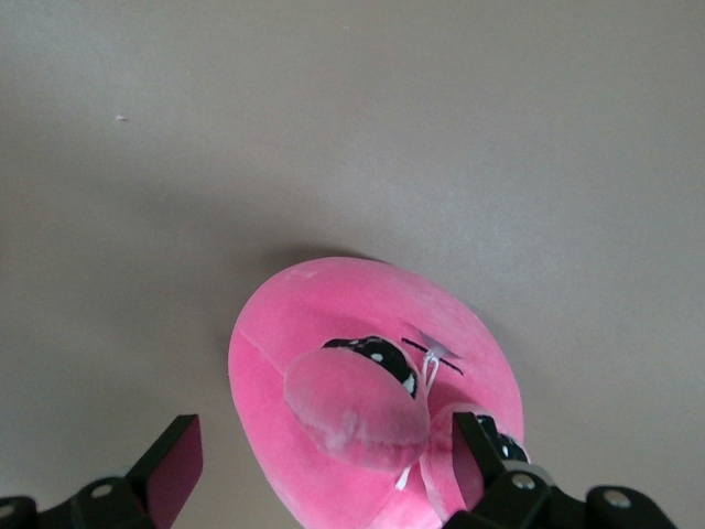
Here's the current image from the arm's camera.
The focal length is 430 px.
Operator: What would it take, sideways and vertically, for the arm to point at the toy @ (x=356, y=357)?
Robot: right: 1.1 centimeters, up: 2.4 centimeters
